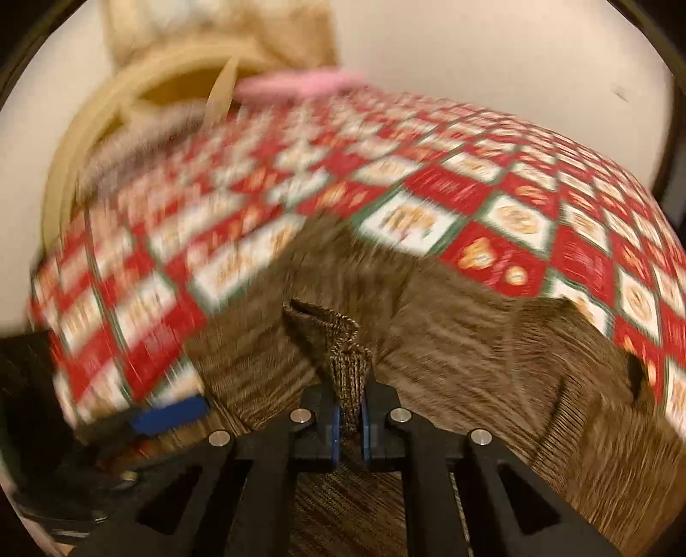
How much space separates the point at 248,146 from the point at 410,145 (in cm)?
37.2

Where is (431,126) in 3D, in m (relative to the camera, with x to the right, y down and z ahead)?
(0.205, -0.404, 0.511)

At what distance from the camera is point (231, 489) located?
0.052 meters

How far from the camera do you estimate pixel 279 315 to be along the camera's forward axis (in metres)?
0.190

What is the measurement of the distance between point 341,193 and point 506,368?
0.265 meters

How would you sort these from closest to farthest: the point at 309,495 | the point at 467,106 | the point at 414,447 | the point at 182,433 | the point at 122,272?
the point at 414,447 < the point at 309,495 < the point at 182,433 < the point at 122,272 < the point at 467,106

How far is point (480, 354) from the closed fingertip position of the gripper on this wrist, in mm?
93

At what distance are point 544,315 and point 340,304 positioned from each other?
0.164m

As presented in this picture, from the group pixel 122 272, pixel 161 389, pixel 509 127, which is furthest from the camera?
pixel 509 127

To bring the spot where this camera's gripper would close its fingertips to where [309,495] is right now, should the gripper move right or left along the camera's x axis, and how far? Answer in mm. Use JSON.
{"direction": "left", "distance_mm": 21}

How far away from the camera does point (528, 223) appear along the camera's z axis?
0.805 ft

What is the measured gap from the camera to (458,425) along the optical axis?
13.1 centimetres

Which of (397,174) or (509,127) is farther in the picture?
(509,127)

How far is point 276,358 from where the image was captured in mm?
167

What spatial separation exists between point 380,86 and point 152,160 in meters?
1.719

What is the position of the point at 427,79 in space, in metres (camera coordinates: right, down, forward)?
(0.581, -1.539, 1.340)

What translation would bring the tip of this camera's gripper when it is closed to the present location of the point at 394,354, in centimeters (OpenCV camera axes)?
(2.9, 0.1, 3.4)

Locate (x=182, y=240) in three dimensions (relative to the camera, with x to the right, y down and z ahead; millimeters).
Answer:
(-217, -72, 296)

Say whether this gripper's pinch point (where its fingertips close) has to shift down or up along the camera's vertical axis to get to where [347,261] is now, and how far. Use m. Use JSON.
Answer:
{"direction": "up", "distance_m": 0.065}

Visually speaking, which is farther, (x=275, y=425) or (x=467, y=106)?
(x=467, y=106)

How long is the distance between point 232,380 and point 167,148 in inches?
39.15

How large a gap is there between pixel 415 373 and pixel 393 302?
56 millimetres

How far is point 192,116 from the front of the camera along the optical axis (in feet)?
2.345

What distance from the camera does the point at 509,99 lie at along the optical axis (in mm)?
1138

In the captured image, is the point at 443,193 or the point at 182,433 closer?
the point at 182,433

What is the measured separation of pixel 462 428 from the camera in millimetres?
130

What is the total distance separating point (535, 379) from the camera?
0.457ft
